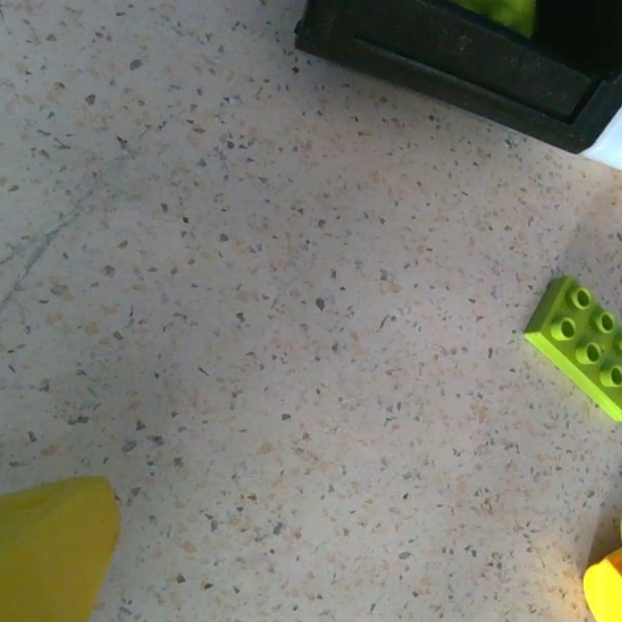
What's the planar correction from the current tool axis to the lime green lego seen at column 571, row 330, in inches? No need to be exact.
Right by 3 inches, down by 1 inch
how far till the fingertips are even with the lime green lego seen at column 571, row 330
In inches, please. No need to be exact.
5 inches
